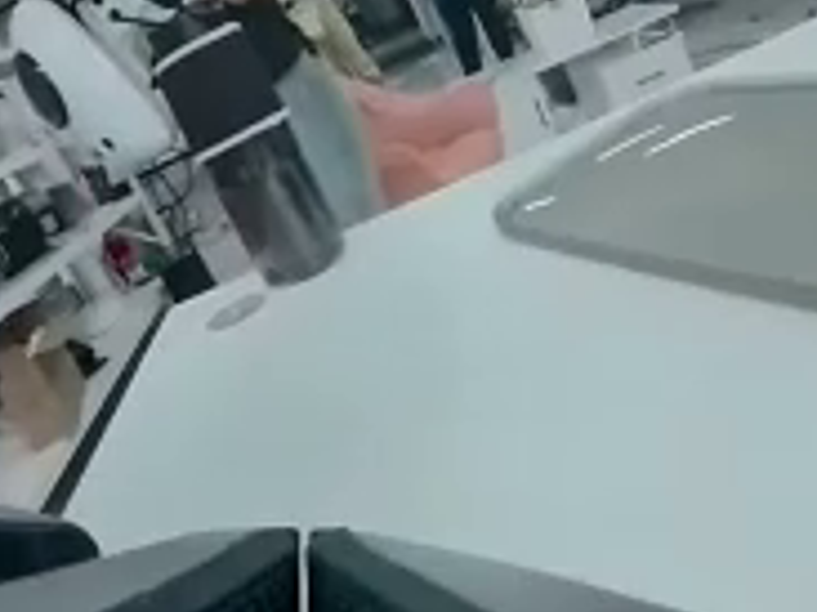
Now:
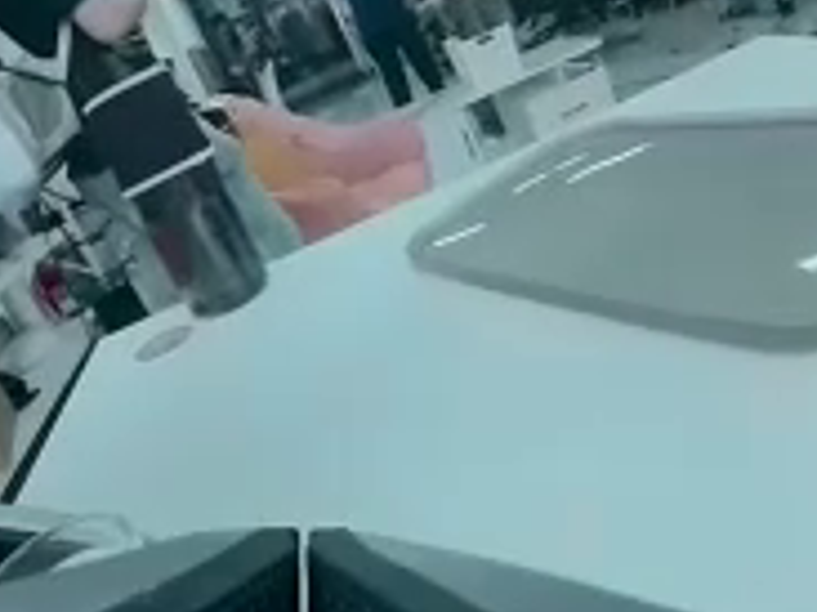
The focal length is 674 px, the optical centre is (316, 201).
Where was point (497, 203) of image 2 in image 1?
[582, 170]
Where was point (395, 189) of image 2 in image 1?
[466, 159]
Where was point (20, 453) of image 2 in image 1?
[87, 421]
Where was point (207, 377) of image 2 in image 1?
[278, 349]
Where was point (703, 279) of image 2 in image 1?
[815, 250]
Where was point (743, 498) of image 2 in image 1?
out of view
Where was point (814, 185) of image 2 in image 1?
out of view
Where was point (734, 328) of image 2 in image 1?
out of view
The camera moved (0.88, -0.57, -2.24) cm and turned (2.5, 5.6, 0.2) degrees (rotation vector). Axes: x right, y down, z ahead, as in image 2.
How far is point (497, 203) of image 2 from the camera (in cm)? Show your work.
Match in image 1: (582, 170)
Lens distortion: too large to triangulate
Depth by eye ≈ 55.3 cm
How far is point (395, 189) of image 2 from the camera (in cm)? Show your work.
Match in image 1: (466, 159)
Lens distortion: small
Without the rotation = (466, 159) rotated by (-2.5, -5.6, -0.2) degrees = (398, 189)
Parallax in x = 398 − 395 = 3 px, too small to triangulate
Depth by eye ≈ 186.5 cm
